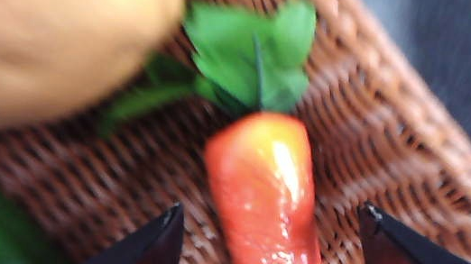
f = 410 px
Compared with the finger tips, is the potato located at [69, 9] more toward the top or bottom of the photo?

top

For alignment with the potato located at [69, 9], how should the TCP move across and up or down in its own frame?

5.8 centimeters left, then 6.3 centimeters up

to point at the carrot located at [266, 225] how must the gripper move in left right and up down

0.3 centimeters left, then 0.8 centimeters up

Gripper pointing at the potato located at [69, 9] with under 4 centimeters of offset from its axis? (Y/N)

N

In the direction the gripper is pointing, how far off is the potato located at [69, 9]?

approx. 1.6 centimeters

